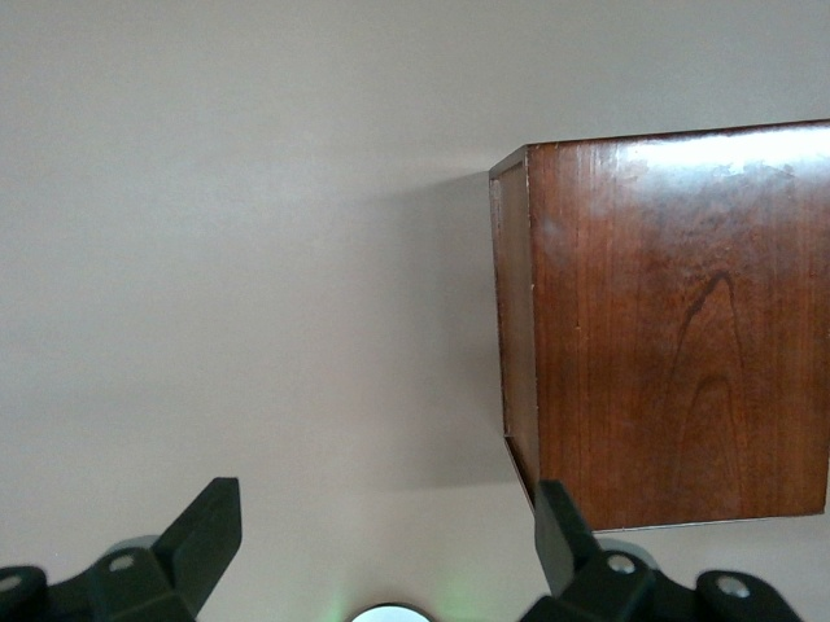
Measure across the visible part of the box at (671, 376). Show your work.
Actual span ≈ 34.0 cm
Opposite edges: (658, 135), (680, 522)
Span in pixels = √((680 - 658)² + (522 - 135)²) = 388 px
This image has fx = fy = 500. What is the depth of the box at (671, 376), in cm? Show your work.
Depth = focal length × actual span / span in pixels = 500 × 34.0 / 388 = 43.8 cm
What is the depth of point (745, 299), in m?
0.416
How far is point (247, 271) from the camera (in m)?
0.629
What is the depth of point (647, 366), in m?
0.427
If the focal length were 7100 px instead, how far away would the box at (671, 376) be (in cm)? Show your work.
Depth = focal length × actual span / span in pixels = 7100 × 34.0 / 388 = 622.2 cm
